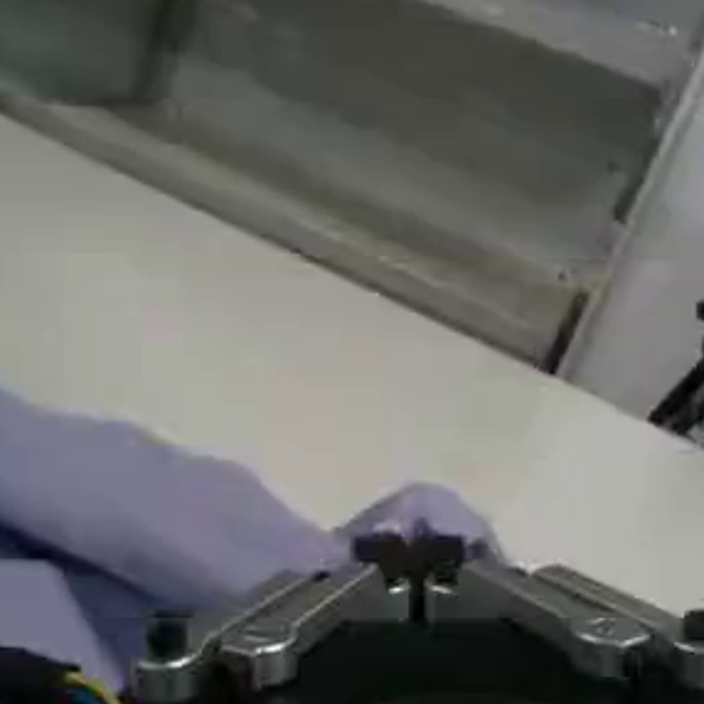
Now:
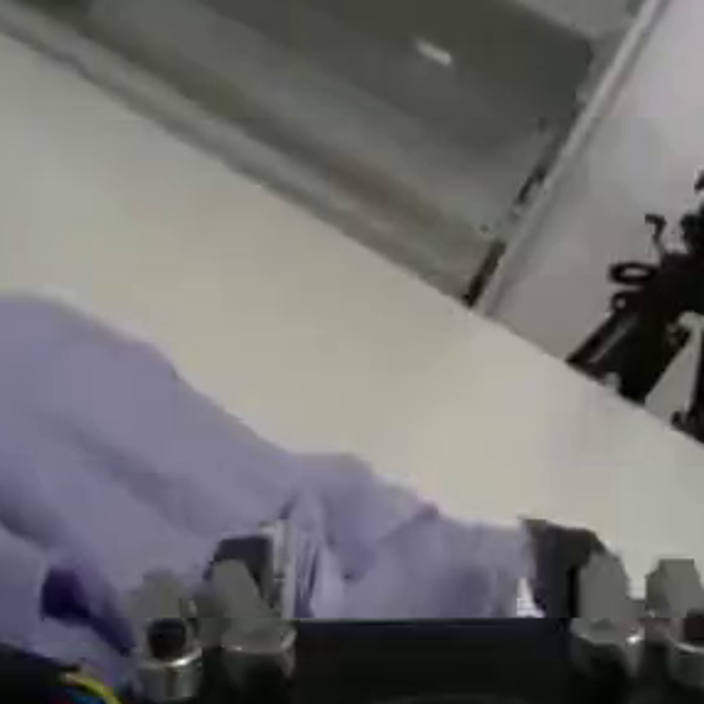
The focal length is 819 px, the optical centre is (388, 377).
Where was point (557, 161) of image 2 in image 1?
[634, 203]
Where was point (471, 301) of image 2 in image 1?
[553, 363]
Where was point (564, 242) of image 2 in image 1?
[647, 284]
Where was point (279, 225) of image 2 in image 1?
[349, 311]
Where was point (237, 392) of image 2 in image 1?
[311, 505]
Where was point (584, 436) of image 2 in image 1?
[682, 506]
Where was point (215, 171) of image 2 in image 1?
[283, 262]
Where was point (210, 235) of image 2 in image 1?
[280, 333]
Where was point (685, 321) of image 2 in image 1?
out of view
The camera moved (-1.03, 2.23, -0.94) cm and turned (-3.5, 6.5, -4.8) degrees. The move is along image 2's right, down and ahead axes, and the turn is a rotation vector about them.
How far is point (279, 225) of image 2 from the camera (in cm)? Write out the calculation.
Same point in image 1: (349, 311)
Lens distortion: small
With the camera's turn undone = (349, 311) rotated by (3.5, -6.5, 4.8) degrees = (262, 252)
Disparity in y = 252 − 225 = 27 px
Pixels from centre = 252 − 377 = -125 px
Depth = (focal length × move down − pixels from centre × move ahead) ÷ disparity = (819 × 2.23 − (-125) × (-0.94)) ÷ 27 = (1826.37 − 117.5) ÷ 27 = 1708.87 ÷ 27 = 63.3 cm
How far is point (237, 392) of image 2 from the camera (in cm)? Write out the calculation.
Same point in image 1: (311, 505)
Lens distortion: small
With the camera's turn undone = (311, 505) rotated by (3.5, -6.5, 4.8) degrees = (208, 445)
Disparity in y = 445 − 392 = 53 px
Pixels from centre = 445 − 377 = 68 px
Depth = (focal length × move down − pixels from centre × move ahead) ÷ disparity = (819 × 2.23 − 68 × (-0.94)) ÷ 53 = (1826.37 − (-63.92)) ÷ 53 = 1890.29 ÷ 53 = 35.7 cm
